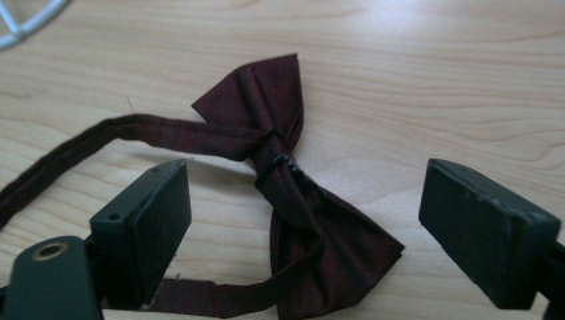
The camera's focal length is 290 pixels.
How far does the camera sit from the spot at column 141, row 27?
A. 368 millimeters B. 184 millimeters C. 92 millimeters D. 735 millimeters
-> B.
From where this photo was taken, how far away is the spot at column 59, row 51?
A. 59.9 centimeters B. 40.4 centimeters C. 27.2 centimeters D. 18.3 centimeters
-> D.
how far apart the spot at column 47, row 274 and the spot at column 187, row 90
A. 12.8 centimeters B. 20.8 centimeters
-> A.
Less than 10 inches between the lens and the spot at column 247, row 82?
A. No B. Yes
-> B.
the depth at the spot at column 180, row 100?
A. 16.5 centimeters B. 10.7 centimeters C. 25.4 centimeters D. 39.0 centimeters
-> A.
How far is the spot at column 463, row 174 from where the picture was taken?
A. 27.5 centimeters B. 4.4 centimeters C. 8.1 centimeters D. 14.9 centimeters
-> C.
